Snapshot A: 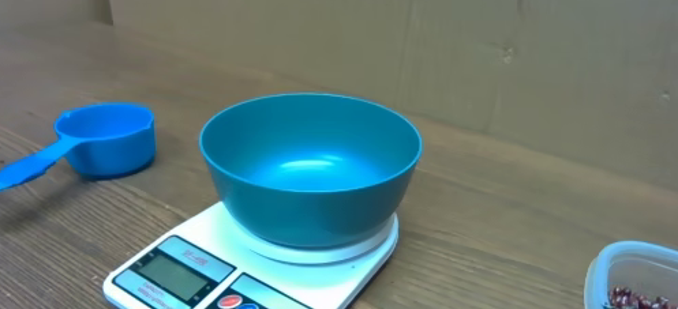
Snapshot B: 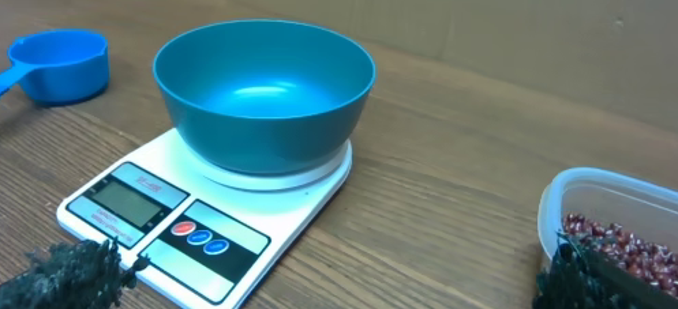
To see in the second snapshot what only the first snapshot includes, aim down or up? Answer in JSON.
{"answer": "up"}
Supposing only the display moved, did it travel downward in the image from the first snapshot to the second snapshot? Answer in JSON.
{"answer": "no"}
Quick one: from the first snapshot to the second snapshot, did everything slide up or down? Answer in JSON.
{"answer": "up"}
